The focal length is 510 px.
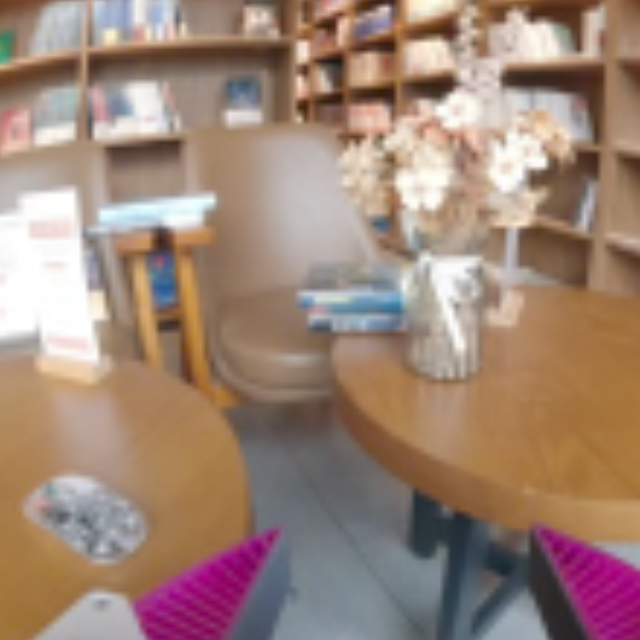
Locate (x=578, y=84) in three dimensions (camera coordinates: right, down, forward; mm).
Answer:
(1165, -1141, 1992)

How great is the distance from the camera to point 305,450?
1.379 m

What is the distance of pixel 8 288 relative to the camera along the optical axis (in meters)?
0.987

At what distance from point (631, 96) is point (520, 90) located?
0.748 m

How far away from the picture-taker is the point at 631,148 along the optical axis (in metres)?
1.652

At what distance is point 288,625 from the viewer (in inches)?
32.53

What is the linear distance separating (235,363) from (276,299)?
264 mm

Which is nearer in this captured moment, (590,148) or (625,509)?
(625,509)

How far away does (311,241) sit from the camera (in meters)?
1.286

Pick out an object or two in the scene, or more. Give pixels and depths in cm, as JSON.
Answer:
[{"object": "round wooden table", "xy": [608, 404], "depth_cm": 46.7}, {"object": "small dish", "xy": [90, 520], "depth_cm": 32.6}, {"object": "grey armchair", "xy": [288, 247], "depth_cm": 126.2}]

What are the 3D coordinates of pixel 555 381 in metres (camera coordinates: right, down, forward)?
(0.259, 0.067, 0.520)

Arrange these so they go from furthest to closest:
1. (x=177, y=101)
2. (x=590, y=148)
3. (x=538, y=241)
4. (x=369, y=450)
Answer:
(x=538, y=241) > (x=177, y=101) > (x=590, y=148) > (x=369, y=450)

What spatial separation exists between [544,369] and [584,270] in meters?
1.917

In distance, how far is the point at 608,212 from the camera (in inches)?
71.41

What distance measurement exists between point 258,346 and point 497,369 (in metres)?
0.461

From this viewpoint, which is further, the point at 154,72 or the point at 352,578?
the point at 154,72

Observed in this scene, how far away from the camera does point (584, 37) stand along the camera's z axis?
5.585 feet

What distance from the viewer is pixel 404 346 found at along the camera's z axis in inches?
24.77
